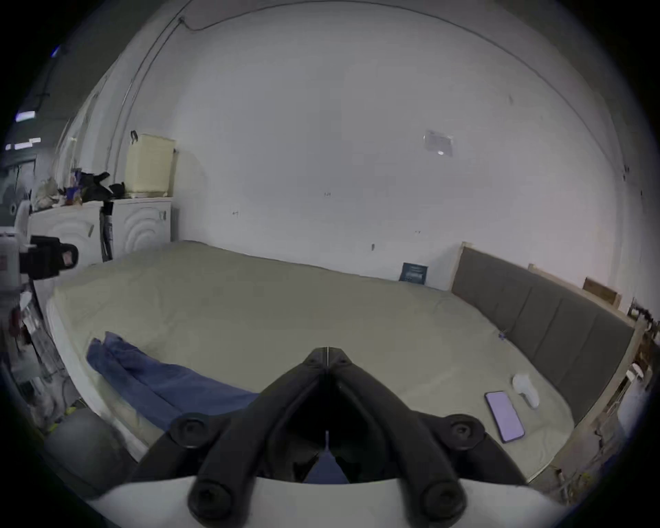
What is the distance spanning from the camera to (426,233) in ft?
3.768

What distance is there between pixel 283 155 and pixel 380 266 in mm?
972

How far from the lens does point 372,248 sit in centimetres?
121.3

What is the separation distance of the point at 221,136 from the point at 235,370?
1570mm

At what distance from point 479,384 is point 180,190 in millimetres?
2134

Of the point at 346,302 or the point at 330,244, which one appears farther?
the point at 330,244

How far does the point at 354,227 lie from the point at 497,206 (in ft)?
3.521

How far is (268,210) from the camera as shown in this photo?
123.3 cm

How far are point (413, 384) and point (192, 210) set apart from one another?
1.762 m

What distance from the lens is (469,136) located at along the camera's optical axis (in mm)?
933

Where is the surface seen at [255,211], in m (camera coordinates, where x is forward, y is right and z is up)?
(1.243, -0.507, 0.364)

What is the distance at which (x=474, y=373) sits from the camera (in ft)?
1.287

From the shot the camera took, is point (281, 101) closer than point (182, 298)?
No

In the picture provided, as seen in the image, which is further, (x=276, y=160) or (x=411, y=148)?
(x=276, y=160)

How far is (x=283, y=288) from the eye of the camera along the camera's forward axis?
80.9 centimetres

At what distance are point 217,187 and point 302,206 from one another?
696 mm

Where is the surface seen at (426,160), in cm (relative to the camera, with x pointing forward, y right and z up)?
(103.6, 61.4, 66.2)

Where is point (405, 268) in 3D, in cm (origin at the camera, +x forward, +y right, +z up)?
(121.7, 49.5, -2.7)

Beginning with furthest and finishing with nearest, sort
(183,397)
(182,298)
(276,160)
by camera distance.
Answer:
1. (276,160)
2. (182,298)
3. (183,397)

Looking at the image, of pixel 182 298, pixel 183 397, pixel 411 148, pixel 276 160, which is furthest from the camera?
pixel 276 160

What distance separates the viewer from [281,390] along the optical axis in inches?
2.64

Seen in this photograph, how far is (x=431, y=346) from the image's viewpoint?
1.730 feet

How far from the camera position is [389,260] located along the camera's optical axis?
121.8 centimetres
